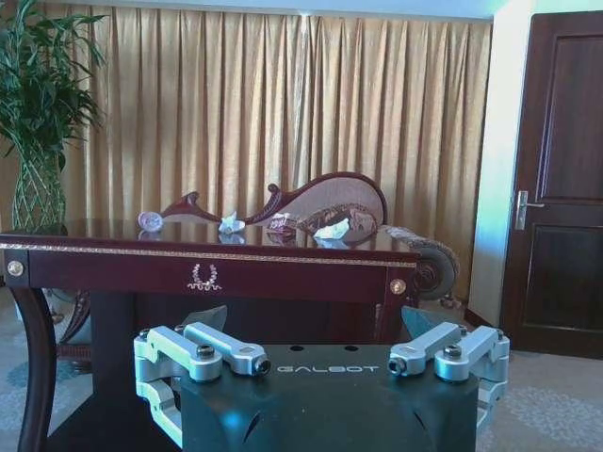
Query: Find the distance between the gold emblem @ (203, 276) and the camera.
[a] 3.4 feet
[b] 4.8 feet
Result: [a] 3.4 feet
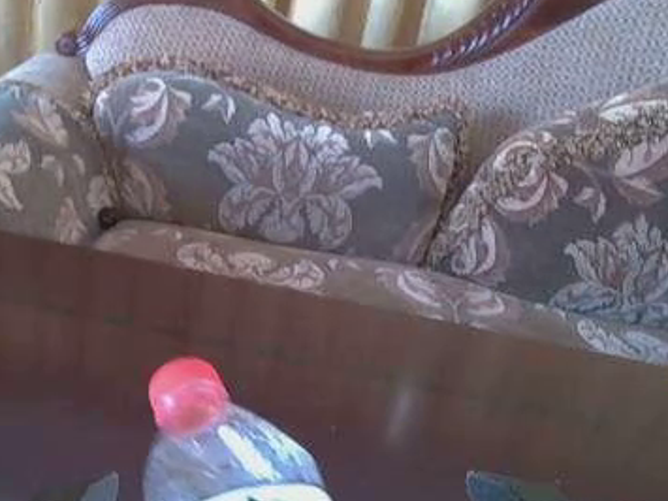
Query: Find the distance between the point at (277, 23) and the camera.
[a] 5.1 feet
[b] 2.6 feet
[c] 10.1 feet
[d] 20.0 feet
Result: [a] 5.1 feet
